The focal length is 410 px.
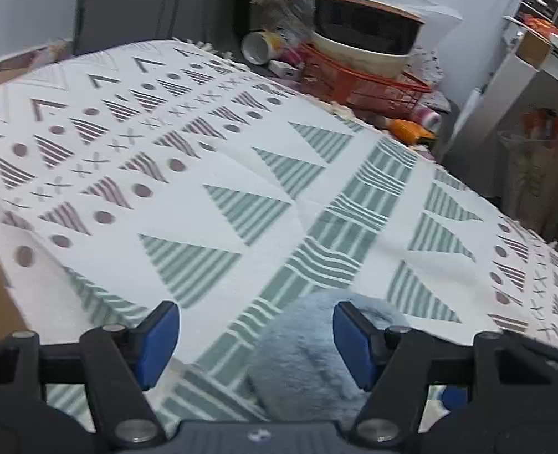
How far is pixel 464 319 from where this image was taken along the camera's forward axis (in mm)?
322

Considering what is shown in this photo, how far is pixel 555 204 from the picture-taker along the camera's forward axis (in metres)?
0.72

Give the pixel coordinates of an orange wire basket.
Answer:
(367, 86)

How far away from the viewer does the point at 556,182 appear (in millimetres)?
689

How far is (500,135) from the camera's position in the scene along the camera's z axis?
779mm

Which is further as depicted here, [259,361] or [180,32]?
[180,32]

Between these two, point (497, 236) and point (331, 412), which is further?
point (497, 236)

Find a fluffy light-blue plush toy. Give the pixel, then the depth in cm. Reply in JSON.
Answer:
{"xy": [306, 357], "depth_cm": 18.7}

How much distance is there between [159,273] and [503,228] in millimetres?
388

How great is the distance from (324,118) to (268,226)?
8.69 inches

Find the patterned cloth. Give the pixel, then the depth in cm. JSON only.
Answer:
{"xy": [206, 174], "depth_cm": 37.4}

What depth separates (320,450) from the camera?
0.06 metres

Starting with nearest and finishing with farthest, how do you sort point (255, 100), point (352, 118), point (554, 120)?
point (255, 100) < point (352, 118) < point (554, 120)

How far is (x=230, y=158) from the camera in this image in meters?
0.40

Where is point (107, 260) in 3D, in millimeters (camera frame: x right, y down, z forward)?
(-122, 24, 276)

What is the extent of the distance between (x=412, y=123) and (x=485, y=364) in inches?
22.59

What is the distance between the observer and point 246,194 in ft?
1.21

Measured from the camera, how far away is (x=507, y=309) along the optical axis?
33.7 centimetres

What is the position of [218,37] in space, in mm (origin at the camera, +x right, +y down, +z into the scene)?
(-104, -332, 664)

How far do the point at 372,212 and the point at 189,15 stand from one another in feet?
3.32
